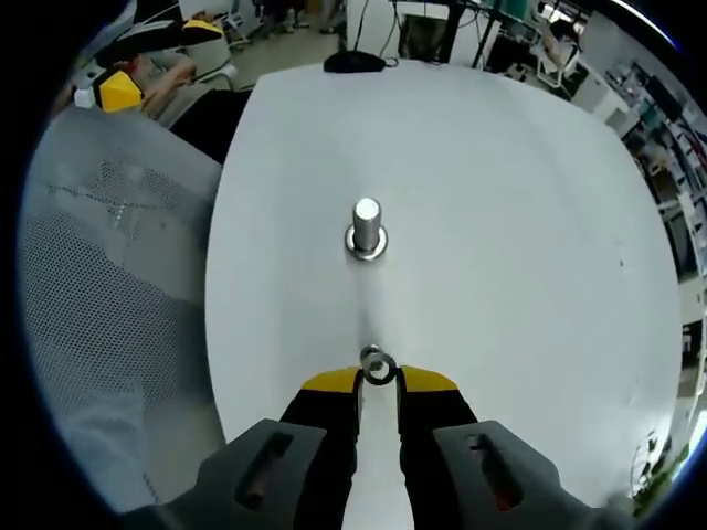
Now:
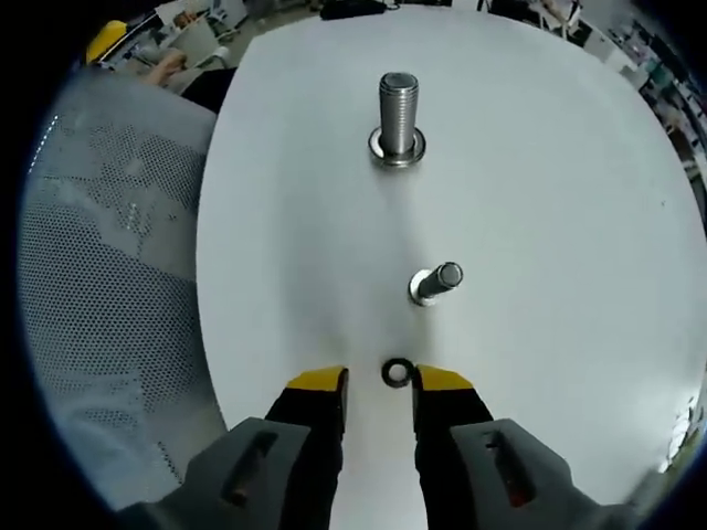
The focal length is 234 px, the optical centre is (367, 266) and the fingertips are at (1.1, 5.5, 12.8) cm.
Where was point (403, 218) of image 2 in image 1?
[365, 301]
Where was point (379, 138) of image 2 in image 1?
[352, 235]
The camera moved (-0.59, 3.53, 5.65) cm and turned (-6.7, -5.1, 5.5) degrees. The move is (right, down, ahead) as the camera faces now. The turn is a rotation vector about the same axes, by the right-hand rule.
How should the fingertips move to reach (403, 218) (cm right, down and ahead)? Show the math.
In image 1: (365, 301)
Lens distortion: small
Without the rotation = (365, 301) rotated by (6.7, 5.1, -5.5) degrees = (388, 273)
Disparity in y = 273 - 218 = 55 px
Pixels from centre = 273 - 266 = 7 px
Depth = (focal length · move down - pixels from centre · move ahead) / disparity = (234 · 3.53 - 7 · 5.65) / 55 = (826.02 - 39.55) / 55 = 786.47 / 55 = 14.3 cm
Right of the camera = (x - centre x) · depth / focal length = (403 - 367) · 14.3 / 234 = 2.2 cm
Down from the camera = (y - centre y) · depth / focal length = (218 - 266) · 14.3 / 234 = -2.9 cm
Offset = (right, down, depth) - fingertips = (2.2, -2.9, 14.3) - (1.1, 5.5, 12.8) = (1.1, -8.4, 1.5) cm
Would closing now pinch that exact spot? no
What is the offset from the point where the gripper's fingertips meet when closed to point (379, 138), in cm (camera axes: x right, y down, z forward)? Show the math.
In image 1: (352, 235)
Lens distortion: too large to triangulate
Estimated depth ≈ 13.8 cm
Right of the camera ≈ 0.8 cm
Down from the camera ≈ -8.4 cm
Offset = (right, down, depth) - fingertips = (0.8, -8.4, 13.8) - (1.1, 5.5, 12.8) = (-0.3, -13.9, 1.0) cm
Would closing now pinch that exact spot? no
